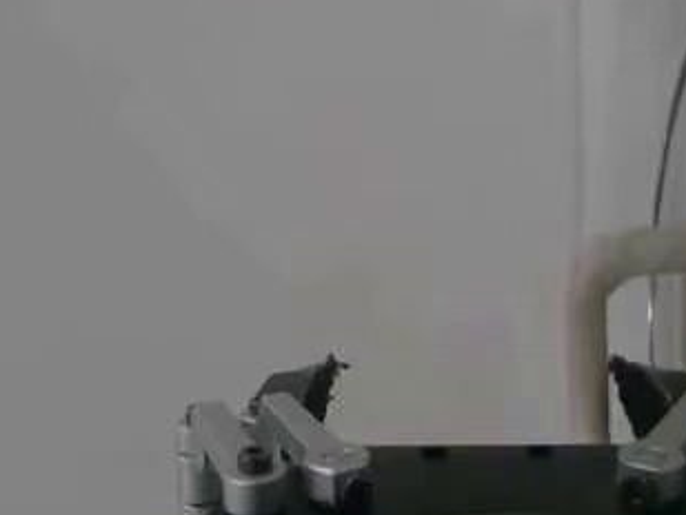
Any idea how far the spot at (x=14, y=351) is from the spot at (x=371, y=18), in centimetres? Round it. About 35 centimetres apart.
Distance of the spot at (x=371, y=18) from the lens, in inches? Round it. The camera is 21 inches from the spot at (x=371, y=18).
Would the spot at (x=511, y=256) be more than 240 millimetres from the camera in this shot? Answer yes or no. yes
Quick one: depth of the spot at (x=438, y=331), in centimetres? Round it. Maybe 55 centimetres.
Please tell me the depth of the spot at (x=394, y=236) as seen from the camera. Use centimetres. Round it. Close to 54 centimetres.
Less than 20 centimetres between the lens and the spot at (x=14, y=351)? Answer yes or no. no
